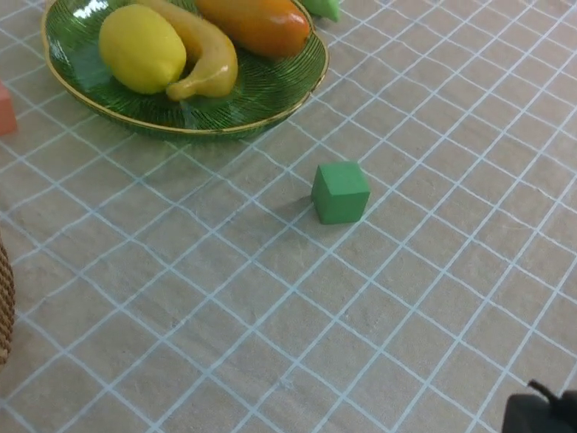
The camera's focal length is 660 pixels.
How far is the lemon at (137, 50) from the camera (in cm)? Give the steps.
Real span ≈ 6.4 cm
Edge pixels: (111, 70), (171, 26)
Apparent span = √((171 - 111)² + (70 - 26)²) = 74 px
Depth = focal length · real span / apparent span = 660 · 6.4 / 74 = 57.1 cm
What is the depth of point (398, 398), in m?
0.470
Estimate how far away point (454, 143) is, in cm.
66.6
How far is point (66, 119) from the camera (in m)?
0.604
